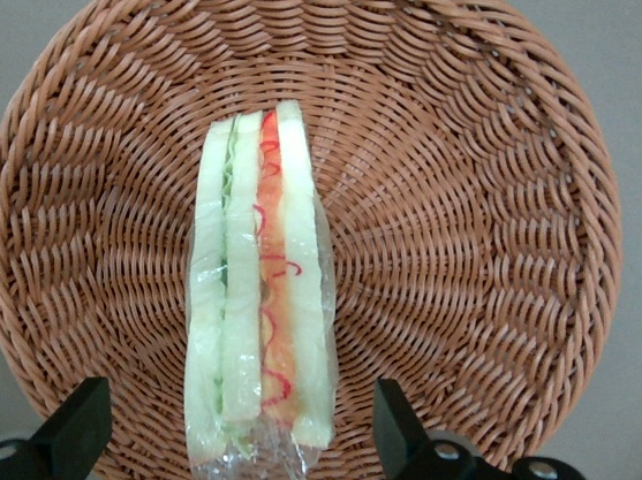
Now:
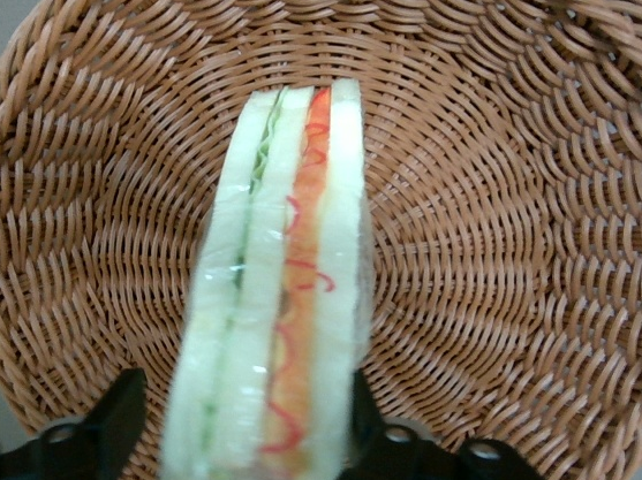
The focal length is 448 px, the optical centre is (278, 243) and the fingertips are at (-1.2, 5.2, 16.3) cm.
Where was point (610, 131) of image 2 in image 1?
[510, 112]
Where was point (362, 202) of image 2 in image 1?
[315, 199]
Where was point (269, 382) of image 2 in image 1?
[261, 352]
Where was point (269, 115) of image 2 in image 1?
[228, 140]
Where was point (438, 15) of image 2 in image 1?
[356, 37]
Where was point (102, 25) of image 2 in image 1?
[78, 87]
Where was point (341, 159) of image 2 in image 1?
[293, 168]
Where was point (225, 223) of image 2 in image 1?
[206, 235]
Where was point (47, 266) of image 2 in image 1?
[60, 295]
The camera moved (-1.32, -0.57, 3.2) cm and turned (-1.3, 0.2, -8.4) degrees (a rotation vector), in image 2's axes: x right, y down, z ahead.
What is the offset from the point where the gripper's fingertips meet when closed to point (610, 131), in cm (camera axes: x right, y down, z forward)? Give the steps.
In image 1: (510, 112)
Lens distortion: small
With the camera's turn undone = (510, 112) rotated by (1.3, -0.2, 8.4) degrees = (527, 137)
Parallax in x = 527 - 610 = -83 px
Pixels from centre = 527 - 278 = 249 px
Depth = (focal length * move right - pixels from centre * move ahead) / parallax = (448 * (-1.32) - 249 * 3.2) / (-83) = (-591.36 - 796.8) / (-83) = -1388.16 / (-83) = 16.7 cm
Right of the camera = (x - centre x) * depth / focal length = (610 - 278) * 16.7 / 448 = 12.4 cm
Down from the camera = (y - centre y) * depth / focal length = (131 - 243) * 16.7 / 448 = -4.2 cm
From the fingertips = (right, down, depth) - fingertips = (12.4, -4.2, 16.7) - (-1.2, 5.2, 16.3) = (13.6, -9.4, 0.4) cm
Between the fingers? no
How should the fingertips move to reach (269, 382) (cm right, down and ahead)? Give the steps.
In image 1: (261, 352)
Lens distortion: small
With the camera's turn undone = (261, 352) rotated by (1.3, -0.2, 8.4) degrees = (245, 338)
Parallax in y = 338 - 382 = -44 px
Pixels from centre = 338 - 243 = 95 px
Depth = (focal length * move down - pixels from centre * move ahead) / parallax = (448 * (-0.57) - 95 * 3.2) / (-44) = (-255.36 - 304) / (-44) = -559.36 / (-44) = 12.7 cm
Right of the camera = (x - centre x) * depth / focal length = (269 - 278) * 12.7 / 448 = -0.3 cm
Down from the camera = (y - centre y) * depth / focal length = (382 - 243) * 12.7 / 448 = 3.9 cm
From the fingertips = (right, down, depth) - fingertips = (-0.3, 3.9, 12.7) - (-1.2, 5.2, 16.3) = (0.9, -1.3, -3.6) cm
Between the fingers? no
